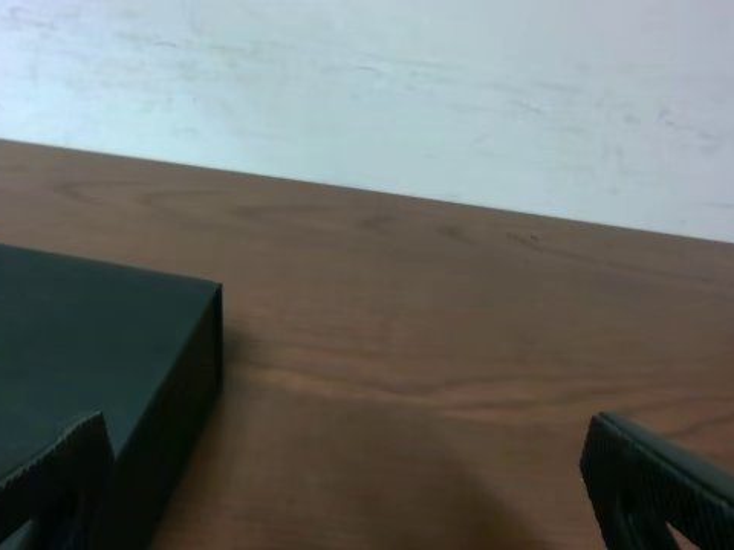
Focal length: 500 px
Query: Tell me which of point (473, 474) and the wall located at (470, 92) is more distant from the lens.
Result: the wall located at (470, 92)
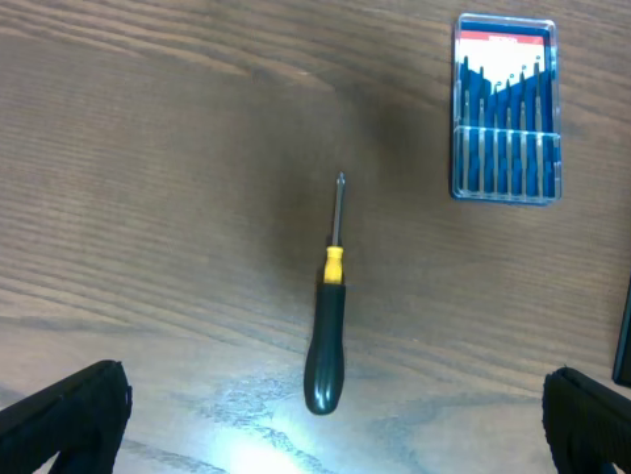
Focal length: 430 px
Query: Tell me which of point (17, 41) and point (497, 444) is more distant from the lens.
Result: point (17, 41)
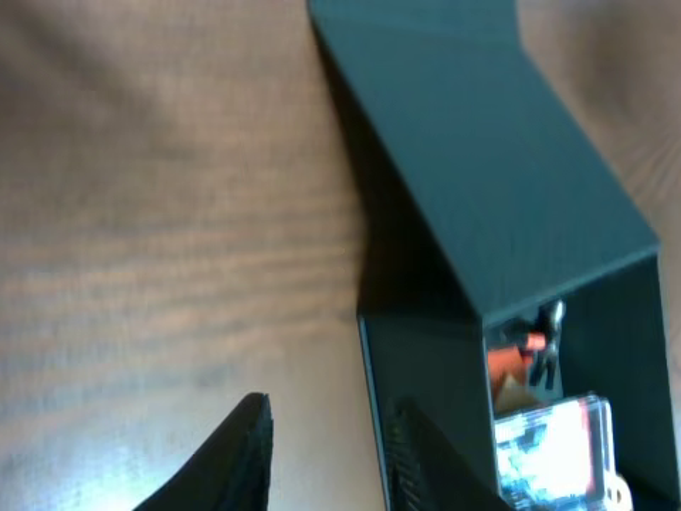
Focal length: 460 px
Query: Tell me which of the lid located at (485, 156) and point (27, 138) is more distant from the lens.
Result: the lid located at (485, 156)
